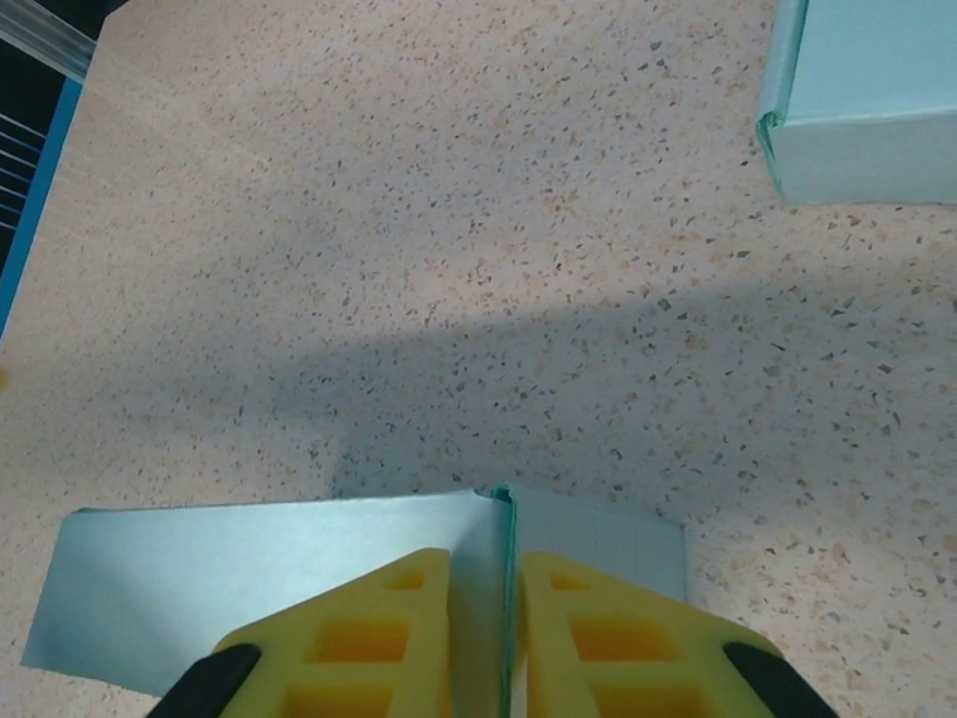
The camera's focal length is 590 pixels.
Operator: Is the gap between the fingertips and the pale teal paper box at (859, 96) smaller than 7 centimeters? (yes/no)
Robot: No.
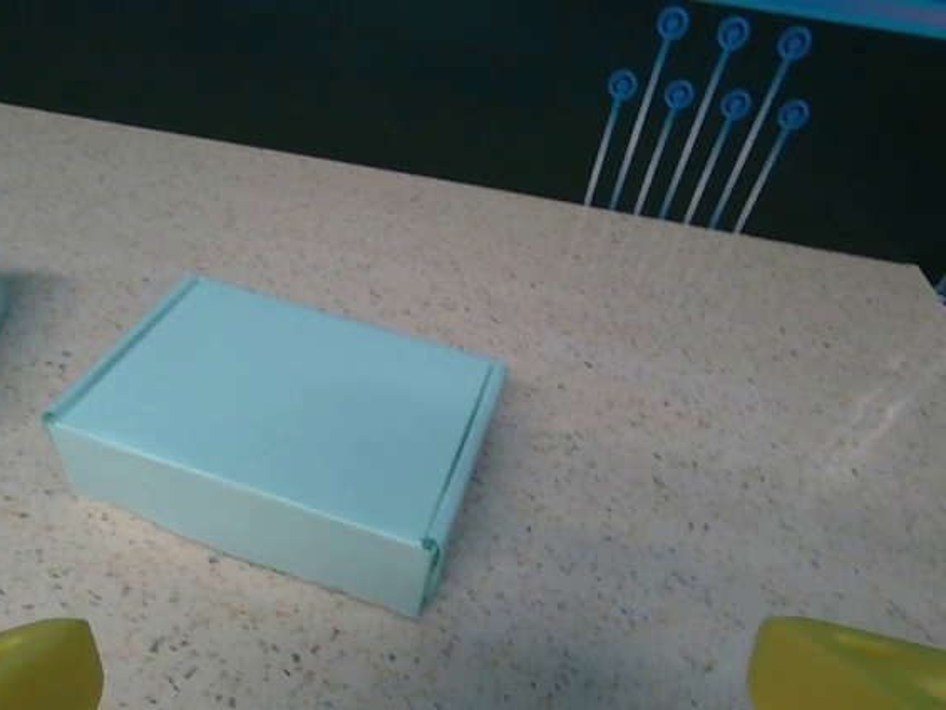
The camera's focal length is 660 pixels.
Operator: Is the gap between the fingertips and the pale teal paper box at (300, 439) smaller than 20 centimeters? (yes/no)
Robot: Yes.
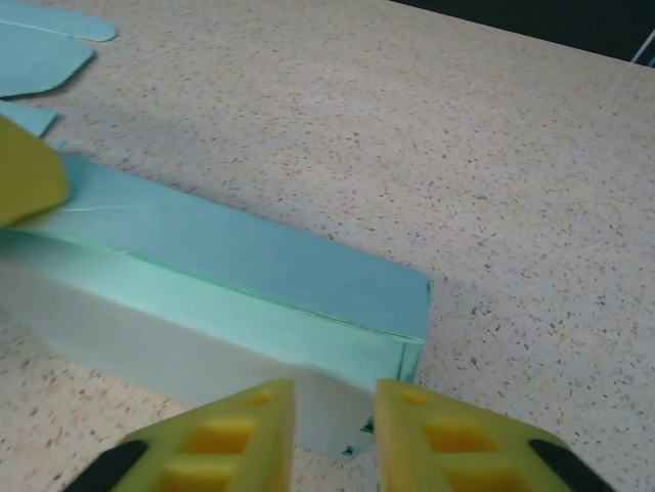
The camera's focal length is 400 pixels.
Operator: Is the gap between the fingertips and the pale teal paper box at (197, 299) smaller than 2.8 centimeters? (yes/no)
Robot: No.
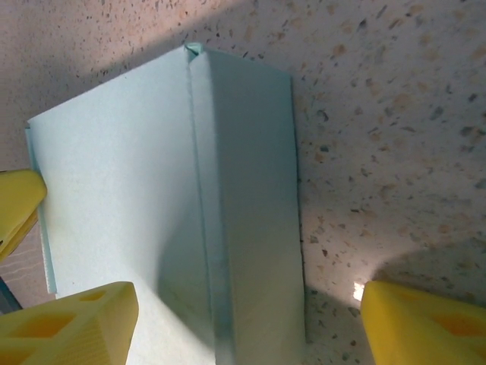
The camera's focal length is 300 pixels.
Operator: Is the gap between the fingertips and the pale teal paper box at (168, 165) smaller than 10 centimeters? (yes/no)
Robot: Yes.
